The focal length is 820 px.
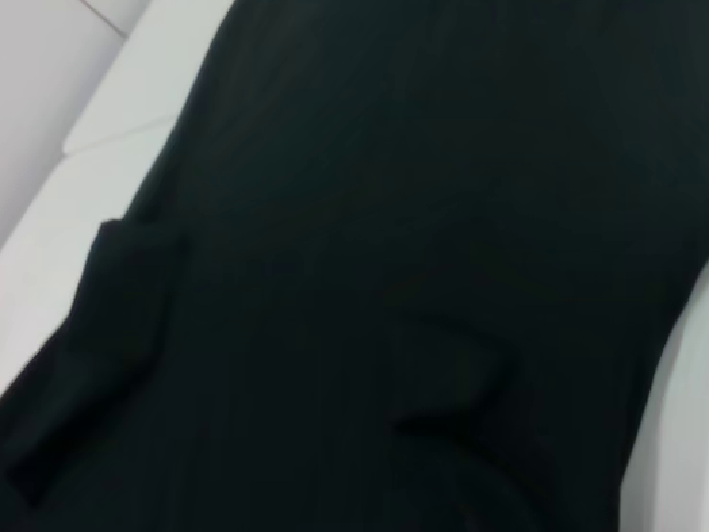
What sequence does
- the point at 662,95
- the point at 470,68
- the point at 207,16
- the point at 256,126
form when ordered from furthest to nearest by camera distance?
the point at 207,16
the point at 256,126
the point at 470,68
the point at 662,95

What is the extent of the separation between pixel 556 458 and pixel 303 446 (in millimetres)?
127

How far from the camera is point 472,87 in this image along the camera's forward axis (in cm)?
41.7

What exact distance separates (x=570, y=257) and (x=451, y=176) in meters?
0.095

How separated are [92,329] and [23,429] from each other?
72mm

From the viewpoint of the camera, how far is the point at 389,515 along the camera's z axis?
301 mm

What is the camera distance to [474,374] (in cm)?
30.8

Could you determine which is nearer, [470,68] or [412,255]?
[412,255]

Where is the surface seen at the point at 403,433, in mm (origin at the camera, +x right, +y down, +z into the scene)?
(19, 65, 317)

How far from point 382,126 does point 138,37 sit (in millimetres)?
556

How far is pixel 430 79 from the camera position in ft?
1.473

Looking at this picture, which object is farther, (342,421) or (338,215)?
(338,215)

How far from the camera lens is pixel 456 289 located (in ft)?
1.126

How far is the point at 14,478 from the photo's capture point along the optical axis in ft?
1.645

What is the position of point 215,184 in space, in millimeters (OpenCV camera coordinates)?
(-94, -55, 560)

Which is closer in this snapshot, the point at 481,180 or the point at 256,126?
the point at 481,180

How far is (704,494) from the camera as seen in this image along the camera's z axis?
231mm

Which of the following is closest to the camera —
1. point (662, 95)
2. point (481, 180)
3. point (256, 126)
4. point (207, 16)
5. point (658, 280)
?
point (658, 280)

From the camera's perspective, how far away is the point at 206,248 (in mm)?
516

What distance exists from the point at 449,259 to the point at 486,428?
0.296 feet

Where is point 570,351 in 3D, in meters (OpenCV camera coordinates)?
(0.076, 0.030, 0.285)

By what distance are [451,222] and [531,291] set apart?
68mm

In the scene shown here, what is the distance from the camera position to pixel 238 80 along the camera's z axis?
0.636 m
